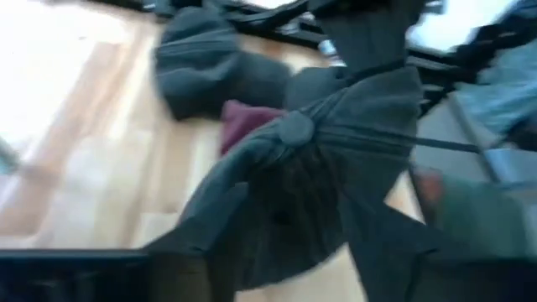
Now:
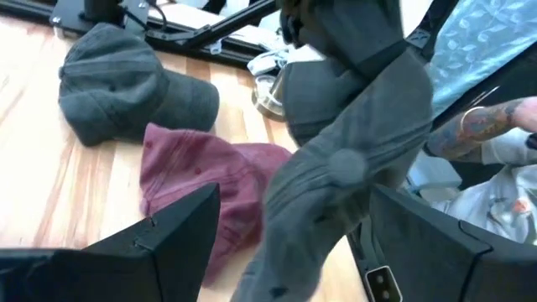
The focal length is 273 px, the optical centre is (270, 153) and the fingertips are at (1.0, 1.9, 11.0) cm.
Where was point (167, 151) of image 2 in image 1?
[244, 127]
